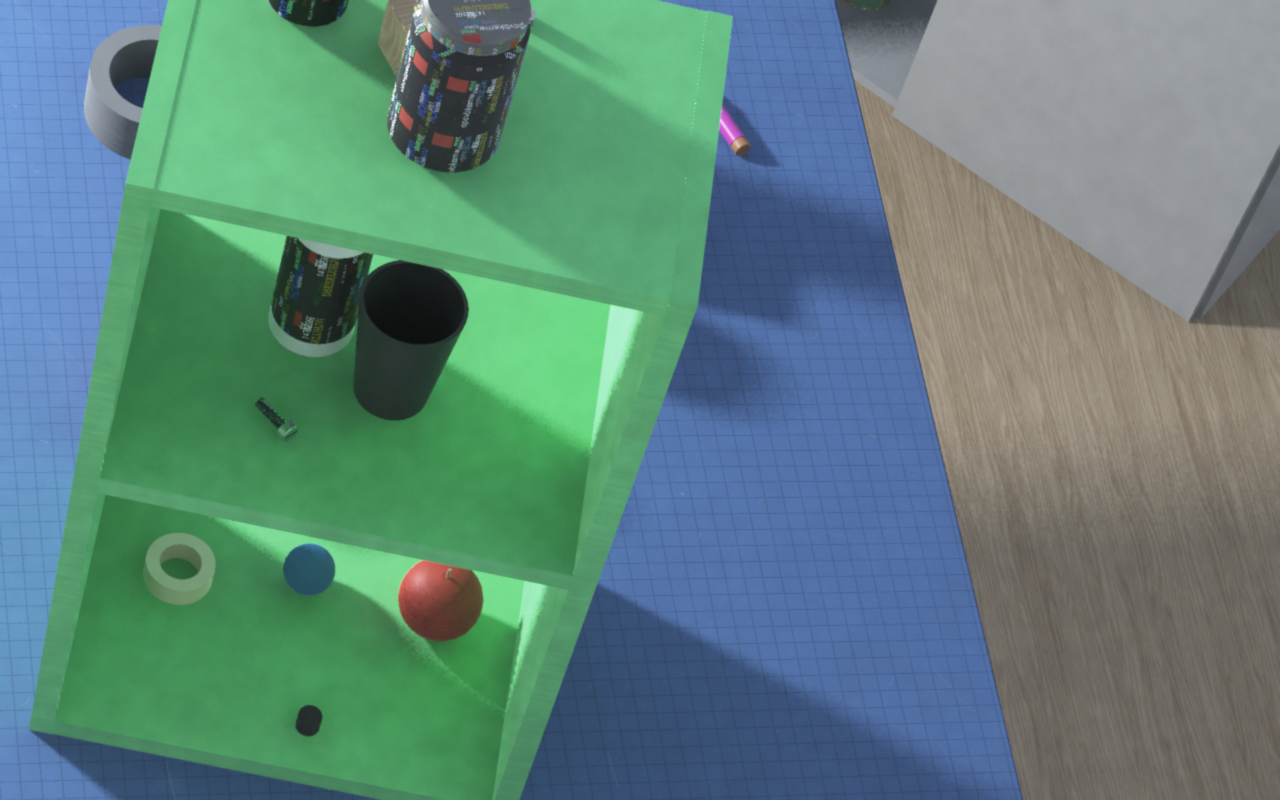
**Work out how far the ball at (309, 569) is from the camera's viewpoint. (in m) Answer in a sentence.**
Looking through the camera, the ball at (309, 569) is about 3.19 m away.

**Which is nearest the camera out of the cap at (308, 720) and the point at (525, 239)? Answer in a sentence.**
The nearer to the camera, of the cap at (308, 720) and the point at (525, 239), is the point at (525, 239).

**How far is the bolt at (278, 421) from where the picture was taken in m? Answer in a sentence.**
Along the camera's viewing axis, the bolt at (278, 421) is 2.90 m out.

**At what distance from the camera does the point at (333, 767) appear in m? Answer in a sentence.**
From the lens, the point at (333, 767) is about 3.13 m away.

